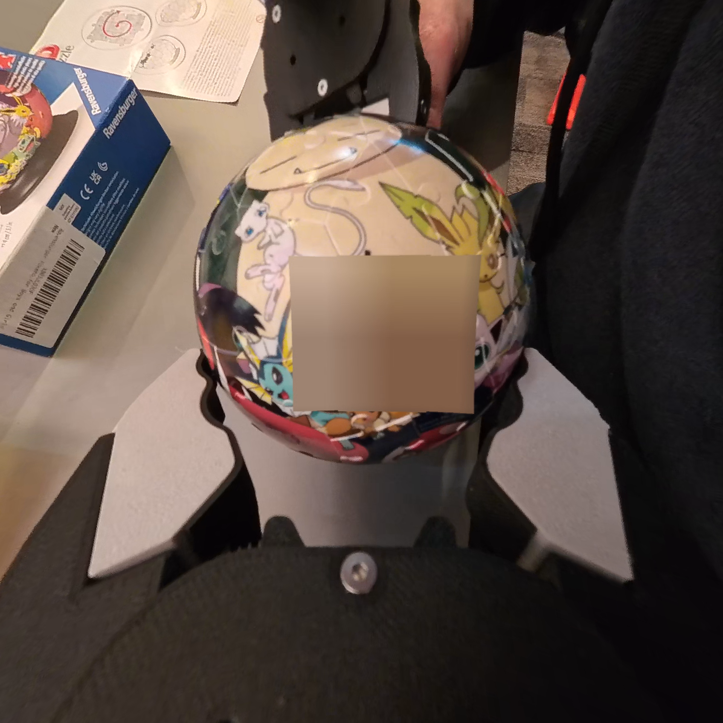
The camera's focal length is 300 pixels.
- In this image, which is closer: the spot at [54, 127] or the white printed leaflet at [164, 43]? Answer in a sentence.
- Of the spot at [54, 127] and the white printed leaflet at [164, 43], the one in front from the camera's view is the spot at [54, 127].
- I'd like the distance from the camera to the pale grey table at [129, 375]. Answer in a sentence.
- From the viewpoint of this photo, the pale grey table at [129, 375] is 20.0cm away.
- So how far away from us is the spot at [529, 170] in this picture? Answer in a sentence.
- In this image, the depth of the spot at [529, 170] is roughly 111.4cm.
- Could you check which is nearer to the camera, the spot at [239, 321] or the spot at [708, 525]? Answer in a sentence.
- The spot at [239, 321] and the spot at [708, 525] differ in depth, and the closer of them is the spot at [239, 321].
